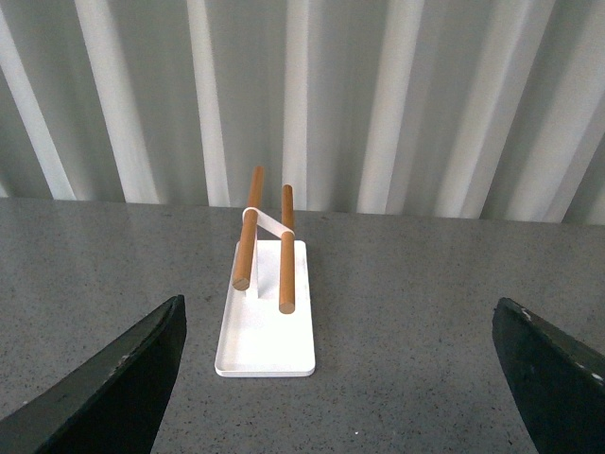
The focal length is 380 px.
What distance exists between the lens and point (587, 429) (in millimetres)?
71

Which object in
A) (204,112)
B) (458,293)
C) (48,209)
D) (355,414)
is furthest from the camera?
(48,209)

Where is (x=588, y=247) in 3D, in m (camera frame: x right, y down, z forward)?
(0.507, 0.026, 0.661)

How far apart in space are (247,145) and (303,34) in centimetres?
20.6

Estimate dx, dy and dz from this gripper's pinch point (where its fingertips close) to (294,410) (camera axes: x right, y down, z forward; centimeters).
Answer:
(-1.6, 15.4, 26.7)

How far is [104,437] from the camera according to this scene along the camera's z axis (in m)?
0.065

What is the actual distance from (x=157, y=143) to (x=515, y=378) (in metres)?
0.680

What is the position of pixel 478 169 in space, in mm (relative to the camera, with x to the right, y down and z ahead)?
(314, -111, 666)

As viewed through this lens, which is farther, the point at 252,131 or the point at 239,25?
the point at 252,131

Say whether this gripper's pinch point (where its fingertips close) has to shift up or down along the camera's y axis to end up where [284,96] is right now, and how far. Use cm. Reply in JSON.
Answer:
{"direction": "up", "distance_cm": 24.3}

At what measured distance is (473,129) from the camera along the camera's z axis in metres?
0.639

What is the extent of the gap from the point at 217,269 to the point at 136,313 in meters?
0.127

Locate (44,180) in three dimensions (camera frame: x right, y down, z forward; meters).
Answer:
(-0.492, -0.100, 0.715)

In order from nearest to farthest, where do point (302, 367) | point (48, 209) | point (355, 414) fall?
point (355, 414) < point (302, 367) < point (48, 209)

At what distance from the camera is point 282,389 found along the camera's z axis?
388mm

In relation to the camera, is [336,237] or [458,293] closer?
[458,293]

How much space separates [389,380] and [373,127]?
411 mm

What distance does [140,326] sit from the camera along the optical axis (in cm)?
8.4

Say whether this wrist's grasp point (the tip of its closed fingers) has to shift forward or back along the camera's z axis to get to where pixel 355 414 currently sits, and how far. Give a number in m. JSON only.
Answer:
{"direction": "forward", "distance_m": 0.267}

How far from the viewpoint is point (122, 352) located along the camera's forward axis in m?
0.075

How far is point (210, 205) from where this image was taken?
72.7 centimetres

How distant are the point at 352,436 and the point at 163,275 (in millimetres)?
335

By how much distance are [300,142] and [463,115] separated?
0.284m

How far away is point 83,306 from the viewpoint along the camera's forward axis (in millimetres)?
479

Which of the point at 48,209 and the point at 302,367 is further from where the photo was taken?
the point at 48,209

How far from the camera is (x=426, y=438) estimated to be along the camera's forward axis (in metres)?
0.351

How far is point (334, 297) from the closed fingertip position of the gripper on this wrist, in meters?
0.418
